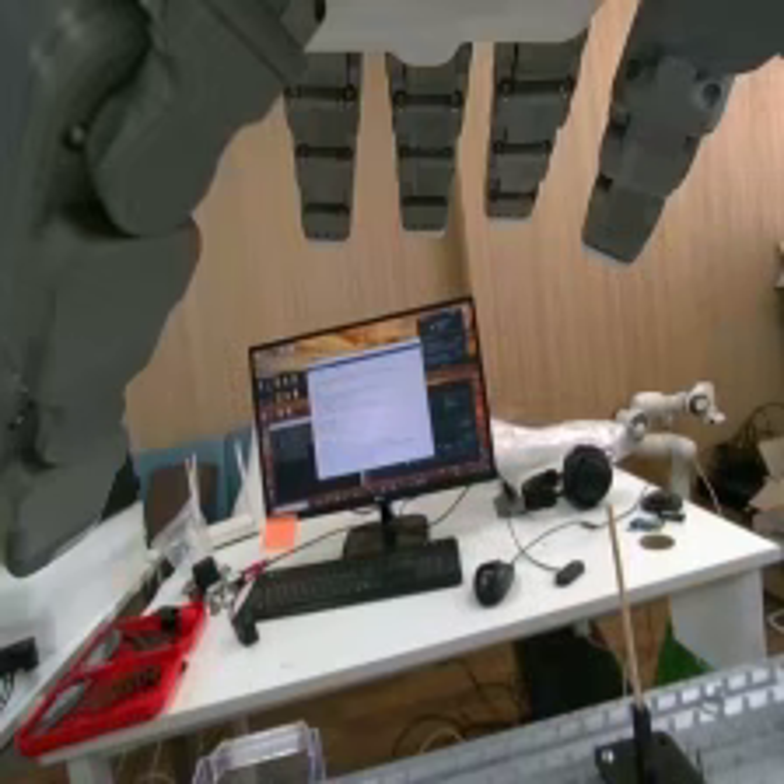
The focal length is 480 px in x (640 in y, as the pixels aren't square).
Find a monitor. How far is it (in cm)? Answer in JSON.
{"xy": [383, 411], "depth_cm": 108.2}
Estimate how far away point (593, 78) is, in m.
2.569
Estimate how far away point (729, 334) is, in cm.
277.1
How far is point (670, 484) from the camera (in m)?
2.571
